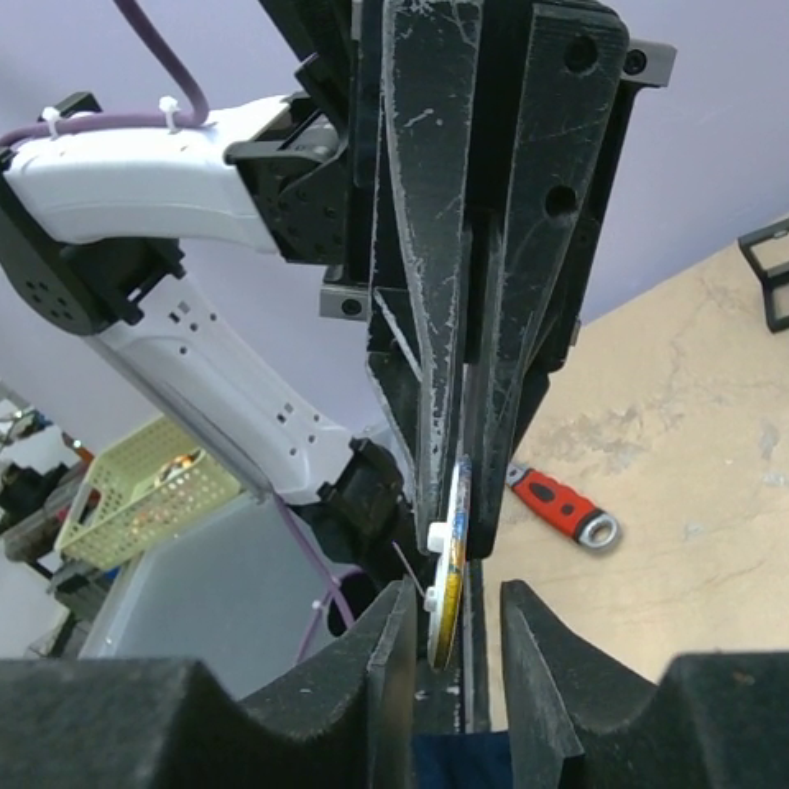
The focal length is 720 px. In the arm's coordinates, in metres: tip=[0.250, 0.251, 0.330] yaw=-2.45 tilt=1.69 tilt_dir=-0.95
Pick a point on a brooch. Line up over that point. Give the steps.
Brooch: at (452, 559)
Going straight down, the gripper lands at: (458, 579)
Offset right in the image ≈ 0.007 m
Offset up in the image ≈ -0.010 m (measured parallel to the ground, though from here the point appears above the landing spot)
Image right, in the arm's axes = (cos(yaw), sin(yaw)) = (cos(-2.45), sin(-2.45)) = (-0.770, -0.638)
Image up, in the arm's axes = (-sin(yaw), cos(yaw)) = (0.638, -0.770)
Move = offset right × image right + offset up × image up = 0.007 × (-0.770, -0.638) + (-0.010) × (0.638, -0.770) = (-0.012, 0.003) m
Goal = tip + move = (0.250, 0.251) + (-0.012, 0.003) = (0.238, 0.254) m
Length of the move = √((-0.012)² + 0.003²) = 0.012 m
Lined up before moving (within 0.02 m)? 0.012 < 0.02, so yes
